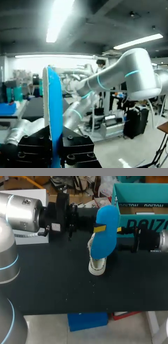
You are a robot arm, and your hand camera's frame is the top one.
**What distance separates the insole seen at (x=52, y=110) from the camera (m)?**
Its depth is about 0.088 meters.

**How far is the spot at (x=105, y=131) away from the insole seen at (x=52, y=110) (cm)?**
Approximately 194.4 centimeters.

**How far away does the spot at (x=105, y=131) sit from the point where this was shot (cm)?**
I'd estimate 179.7 centimeters.

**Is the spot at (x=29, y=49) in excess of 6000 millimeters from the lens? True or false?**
false

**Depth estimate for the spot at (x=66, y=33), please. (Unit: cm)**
I'd estimate 352.0 centimeters.

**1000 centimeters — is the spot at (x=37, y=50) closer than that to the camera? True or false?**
true

